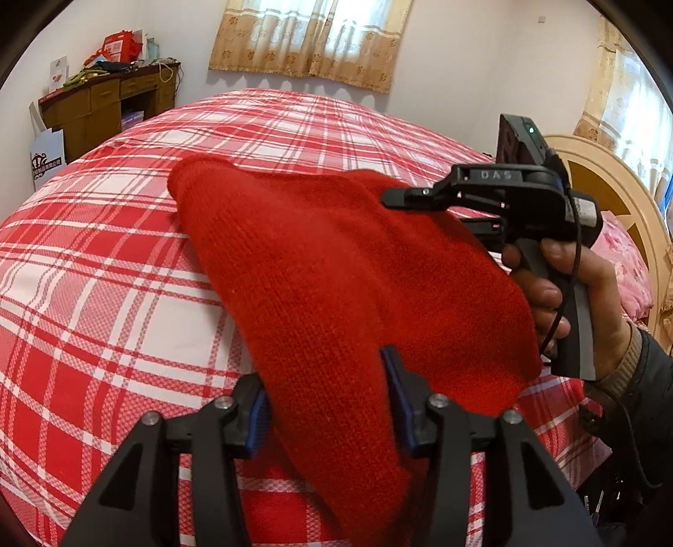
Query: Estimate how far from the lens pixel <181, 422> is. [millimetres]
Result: ~68 millimetres.
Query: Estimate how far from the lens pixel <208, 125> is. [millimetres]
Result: ~373 millimetres.
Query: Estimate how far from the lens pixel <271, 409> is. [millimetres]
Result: ~88 millimetres.
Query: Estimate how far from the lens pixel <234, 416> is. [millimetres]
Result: ~72 millimetres.
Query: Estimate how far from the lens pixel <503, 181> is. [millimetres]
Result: ~117 millimetres.
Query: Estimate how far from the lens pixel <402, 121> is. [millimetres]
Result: ~1053 millimetres.
